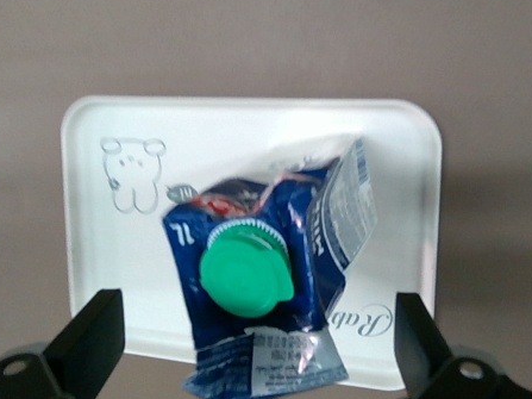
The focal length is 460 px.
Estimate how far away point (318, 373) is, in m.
0.182
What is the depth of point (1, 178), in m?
0.425
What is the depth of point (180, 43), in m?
0.372
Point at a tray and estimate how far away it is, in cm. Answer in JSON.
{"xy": [181, 143], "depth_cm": 37.9}
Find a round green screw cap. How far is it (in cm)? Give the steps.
Position in the image: (245, 270)
Opposite edges: (237, 221), (252, 317)
Apparent size = √((252 − 237)² + (317 − 221)²) = 97 px
Physical size ≈ 3.9 cm
Distance = focal length × physical size / apparent size = 460 × 3.9 / 97 = 18.5 cm
